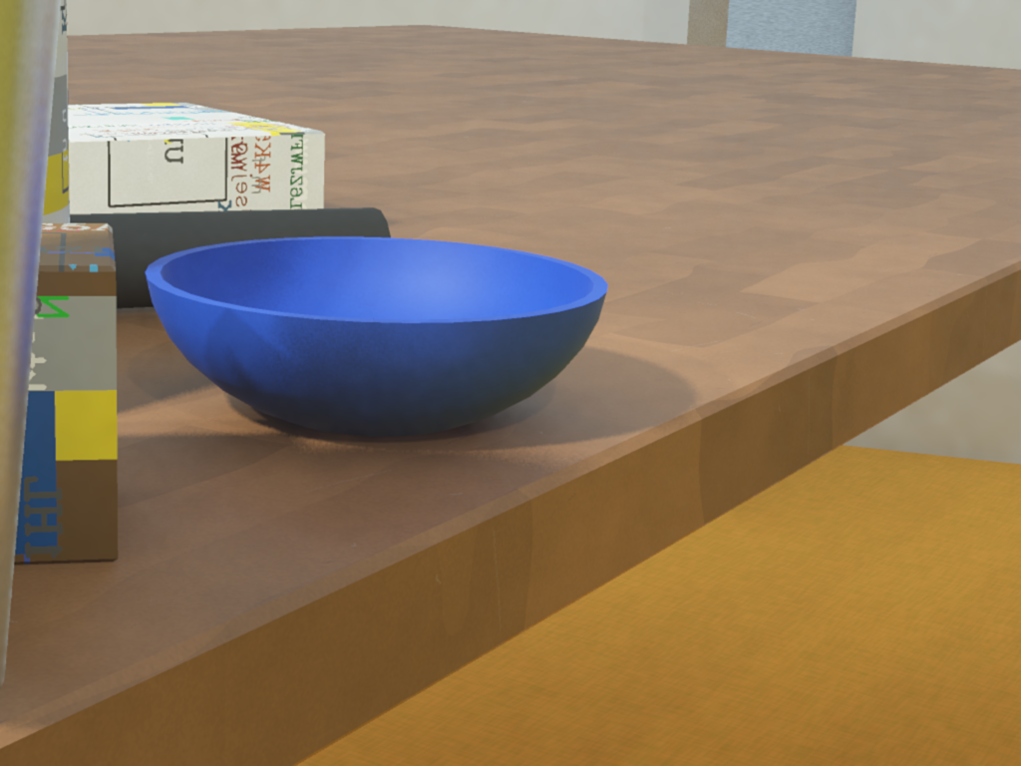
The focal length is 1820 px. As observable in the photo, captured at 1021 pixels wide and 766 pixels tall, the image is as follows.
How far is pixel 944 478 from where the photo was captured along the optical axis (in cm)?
273.7

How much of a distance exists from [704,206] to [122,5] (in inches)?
97.99

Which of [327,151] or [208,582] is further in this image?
[327,151]

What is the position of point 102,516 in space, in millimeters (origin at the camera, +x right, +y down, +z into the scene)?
(-65, 21, 289)

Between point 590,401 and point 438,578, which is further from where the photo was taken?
point 590,401

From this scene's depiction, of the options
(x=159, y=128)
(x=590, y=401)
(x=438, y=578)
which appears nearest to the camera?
(x=438, y=578)

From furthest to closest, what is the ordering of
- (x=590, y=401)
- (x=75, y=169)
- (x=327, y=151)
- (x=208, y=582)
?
(x=327, y=151) > (x=75, y=169) > (x=590, y=401) > (x=208, y=582)

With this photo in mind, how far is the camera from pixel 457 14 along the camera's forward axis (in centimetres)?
289.7

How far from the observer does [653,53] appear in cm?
171.6

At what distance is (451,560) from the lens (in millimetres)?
319

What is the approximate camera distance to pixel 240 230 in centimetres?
48.0

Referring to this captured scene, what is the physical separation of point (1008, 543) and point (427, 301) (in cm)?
214.7

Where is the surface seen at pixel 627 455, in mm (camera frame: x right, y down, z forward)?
(24, 15, 375)

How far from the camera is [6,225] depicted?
0.217 m

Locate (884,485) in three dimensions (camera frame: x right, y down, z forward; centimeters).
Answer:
(55.3, 15.1, 268.7)

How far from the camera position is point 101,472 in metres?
0.287

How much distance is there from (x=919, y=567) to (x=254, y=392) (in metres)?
2.072

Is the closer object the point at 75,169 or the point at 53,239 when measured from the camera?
the point at 53,239

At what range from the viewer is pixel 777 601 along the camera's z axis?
2.186 m

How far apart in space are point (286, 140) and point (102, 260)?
0.300 meters

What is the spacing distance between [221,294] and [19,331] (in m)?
0.182

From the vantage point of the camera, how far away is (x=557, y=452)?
14.42 inches
